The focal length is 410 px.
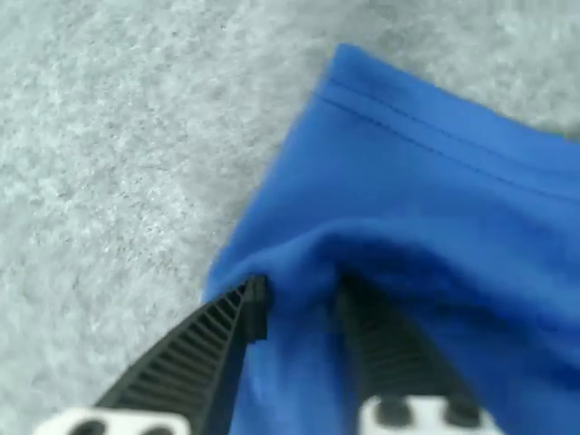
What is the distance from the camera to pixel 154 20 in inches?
5.97

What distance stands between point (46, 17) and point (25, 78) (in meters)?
0.026

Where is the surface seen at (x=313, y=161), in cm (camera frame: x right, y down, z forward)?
(0.8, -1.7, 12.6)

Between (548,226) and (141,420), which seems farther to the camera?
(548,226)

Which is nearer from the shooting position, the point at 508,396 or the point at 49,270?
the point at 508,396

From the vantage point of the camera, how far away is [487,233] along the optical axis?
4.46 inches

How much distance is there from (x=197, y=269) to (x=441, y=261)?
79mm

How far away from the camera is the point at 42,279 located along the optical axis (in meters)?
0.156

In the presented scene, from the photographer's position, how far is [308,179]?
0.125 m

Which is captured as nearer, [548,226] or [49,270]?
[548,226]

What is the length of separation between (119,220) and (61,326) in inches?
1.79

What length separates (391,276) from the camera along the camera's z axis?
0.394 ft

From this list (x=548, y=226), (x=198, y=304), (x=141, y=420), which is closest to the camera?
(x=141, y=420)

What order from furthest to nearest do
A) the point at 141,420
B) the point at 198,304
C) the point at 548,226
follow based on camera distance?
the point at 198,304
the point at 548,226
the point at 141,420

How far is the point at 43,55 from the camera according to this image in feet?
0.536

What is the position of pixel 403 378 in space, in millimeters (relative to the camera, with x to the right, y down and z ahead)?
(24, 33, 84)

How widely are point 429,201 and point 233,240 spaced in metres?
0.062

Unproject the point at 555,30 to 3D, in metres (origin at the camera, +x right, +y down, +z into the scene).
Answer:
(0.078, -0.055, 0.119)

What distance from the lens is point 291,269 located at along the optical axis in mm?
123

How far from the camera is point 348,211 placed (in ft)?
0.402

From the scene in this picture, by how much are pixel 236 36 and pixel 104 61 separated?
5.3 centimetres

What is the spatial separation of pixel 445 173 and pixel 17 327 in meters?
0.164

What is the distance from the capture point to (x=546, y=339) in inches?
4.23
